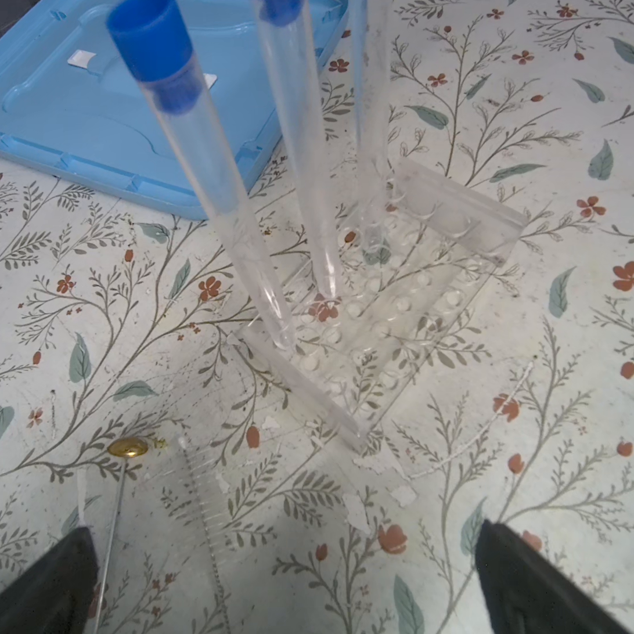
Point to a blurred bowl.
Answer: I don't see the blurred bowl anywhere in the frame.
Find a thin rod. Give the pixel, then the depth in cm.
Answer: column 115, row 518, 19.7cm
